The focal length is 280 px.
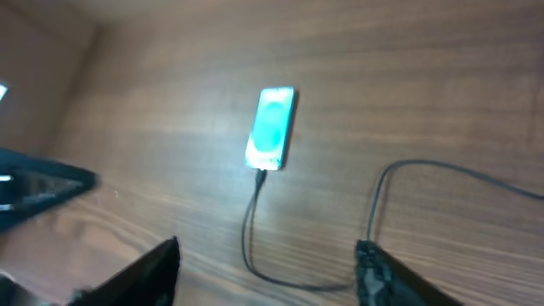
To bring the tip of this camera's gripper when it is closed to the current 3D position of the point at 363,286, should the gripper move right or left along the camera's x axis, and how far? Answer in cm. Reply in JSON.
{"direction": "right", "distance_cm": 3.1}

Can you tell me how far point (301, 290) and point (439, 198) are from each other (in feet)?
0.709

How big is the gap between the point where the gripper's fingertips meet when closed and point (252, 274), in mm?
354

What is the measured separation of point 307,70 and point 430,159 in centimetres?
24.9

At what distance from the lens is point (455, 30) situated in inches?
15.70

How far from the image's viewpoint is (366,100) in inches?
16.66

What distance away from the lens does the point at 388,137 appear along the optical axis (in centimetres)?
39.1

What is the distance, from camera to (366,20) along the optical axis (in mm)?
470

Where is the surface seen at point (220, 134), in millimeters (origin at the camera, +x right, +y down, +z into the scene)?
(-93, -34, 530)

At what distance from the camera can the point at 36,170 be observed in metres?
0.208

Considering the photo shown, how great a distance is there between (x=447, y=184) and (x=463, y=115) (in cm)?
9.6

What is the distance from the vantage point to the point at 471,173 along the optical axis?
0.334 m

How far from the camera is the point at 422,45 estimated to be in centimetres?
41.2

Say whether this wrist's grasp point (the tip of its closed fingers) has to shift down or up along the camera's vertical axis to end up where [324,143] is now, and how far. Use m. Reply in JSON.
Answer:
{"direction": "up", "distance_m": 0.049}

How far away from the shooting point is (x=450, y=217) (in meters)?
0.329

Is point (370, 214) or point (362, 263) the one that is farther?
point (370, 214)

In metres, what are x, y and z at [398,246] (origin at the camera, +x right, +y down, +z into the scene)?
(0.162, 0.119, 0.343)

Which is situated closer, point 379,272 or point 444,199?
point 379,272

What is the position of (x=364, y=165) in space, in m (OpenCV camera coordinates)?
(0.136, 0.019, 0.394)

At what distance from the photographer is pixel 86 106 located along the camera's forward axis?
2.588 ft

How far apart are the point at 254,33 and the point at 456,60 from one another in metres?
0.373

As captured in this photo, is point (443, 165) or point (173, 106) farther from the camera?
point (173, 106)

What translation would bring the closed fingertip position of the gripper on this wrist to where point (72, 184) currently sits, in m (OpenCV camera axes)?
(-0.166, -0.008, 0.136)

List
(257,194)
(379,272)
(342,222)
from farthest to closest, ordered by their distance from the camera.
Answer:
(257,194) → (342,222) → (379,272)

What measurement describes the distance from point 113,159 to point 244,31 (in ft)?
1.392

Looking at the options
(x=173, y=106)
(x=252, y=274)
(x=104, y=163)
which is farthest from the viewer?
(x=104, y=163)

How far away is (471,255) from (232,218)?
0.327m
